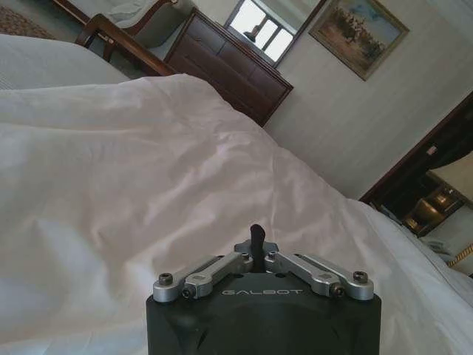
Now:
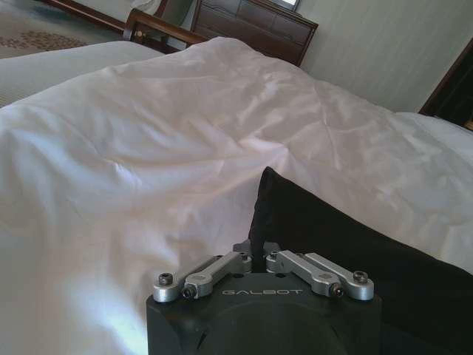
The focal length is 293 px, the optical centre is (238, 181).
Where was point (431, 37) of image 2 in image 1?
[388, 129]
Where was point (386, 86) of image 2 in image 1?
[343, 161]
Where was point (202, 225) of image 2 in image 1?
out of view
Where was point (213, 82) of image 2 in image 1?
[138, 140]
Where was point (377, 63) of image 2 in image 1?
[339, 138]
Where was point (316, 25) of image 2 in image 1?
[292, 87]
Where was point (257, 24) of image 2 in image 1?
[236, 69]
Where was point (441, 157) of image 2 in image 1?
[389, 281]
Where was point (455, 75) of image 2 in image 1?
[402, 169]
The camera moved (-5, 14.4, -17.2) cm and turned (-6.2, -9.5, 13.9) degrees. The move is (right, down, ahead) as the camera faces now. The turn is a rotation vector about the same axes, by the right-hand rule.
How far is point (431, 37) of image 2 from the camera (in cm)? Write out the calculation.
In image 1: (388, 129)
Lens distortion: small
Corrected for the turn = (388, 129) rotated by (6.2, 9.5, -13.9) degrees = (438, 42)
Disparity in x = 438 − 431 = 7 px, too small to triangulate
Estimated depth ≈ 304.9 cm
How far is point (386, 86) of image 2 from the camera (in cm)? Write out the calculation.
In image 1: (343, 161)
Lens distortion: small
Corrected for the turn = (343, 161) rotated by (6.2, 9.5, -13.9) degrees = (391, 93)
Disparity in y = 93 − 86 = 7 px, too small to triangulate
Estimated depth ≈ 332.7 cm
